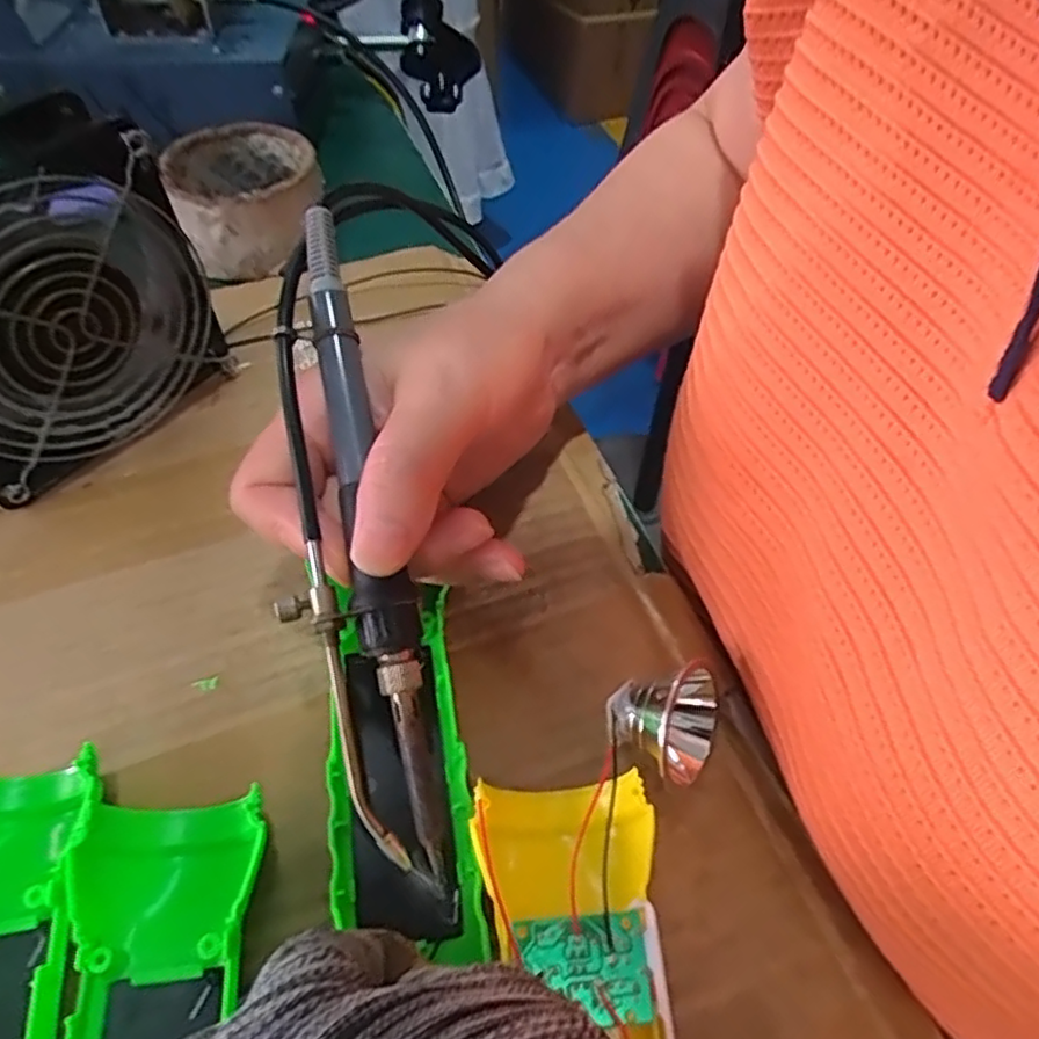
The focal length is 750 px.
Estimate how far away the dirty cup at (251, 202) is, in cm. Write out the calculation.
Opposite edges: (162, 183), (323, 183)
Physical span ≈ 9.0 cm
Span in pixels = 323 − 162 = 161 px
Depth = focal length × physical span ÷ span in pixels = 750 × 9.0 ÷ 161 = 41.9 cm
